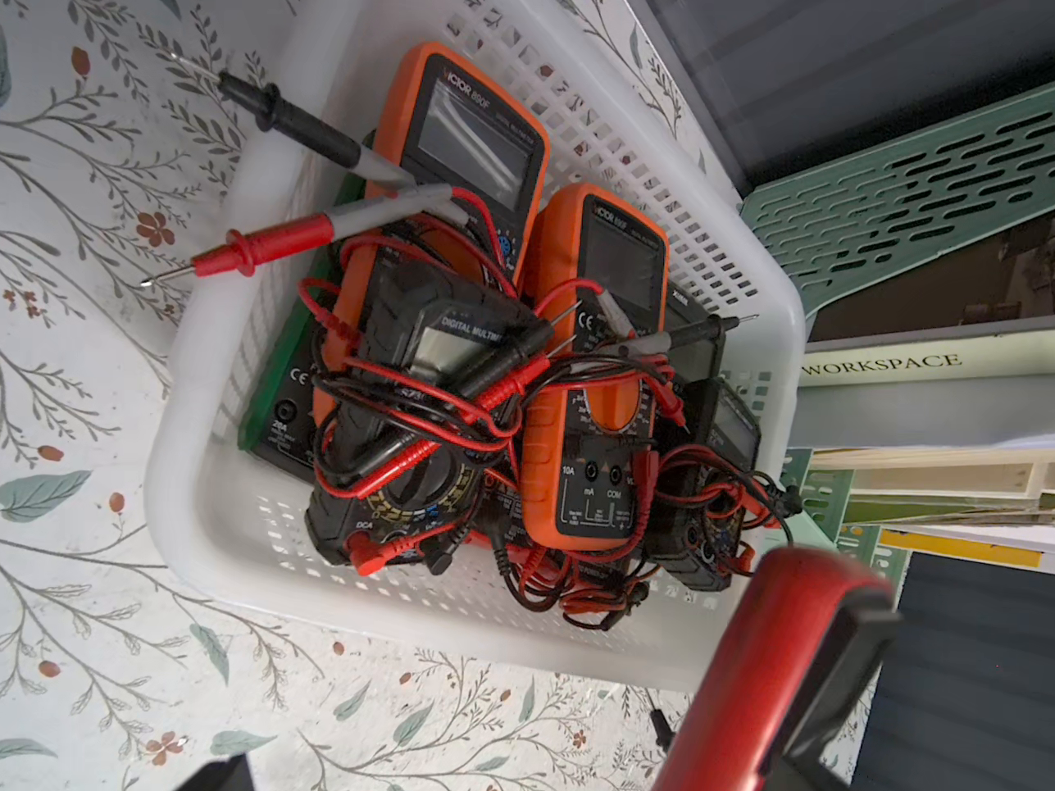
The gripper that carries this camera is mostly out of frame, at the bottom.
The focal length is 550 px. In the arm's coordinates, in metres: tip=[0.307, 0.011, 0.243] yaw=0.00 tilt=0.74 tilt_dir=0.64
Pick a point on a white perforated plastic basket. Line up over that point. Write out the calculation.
White perforated plastic basket: pixel (588, 115)
Spot straight below the gripper: (296, 612)
Error right in the image: about 0.148 m
Error up in the image: about 0.208 m
Image right, in the arm's axes = (cos(yaw), sin(yaw)) = (cos(0.00), sin(0.00)) = (1.000, 0.000)
Image up, in the arm's axes = (-sin(yaw), cos(yaw)) = (0.000, 1.000)
Move = error right * image right + error up * image up = 0.148 * (1.000, 0.000) + 0.208 * (0.000, 1.000) = (0.148, 0.208) m
Goal = tip + move = (0.307, 0.011) + (0.148, 0.208) = (0.455, 0.219) m
Length of the move = sqrt(0.148^2 + 0.208^2) = 0.255 m
Lined up to begin with (within 0.02 m)? 0.255 >= 0.02, so no
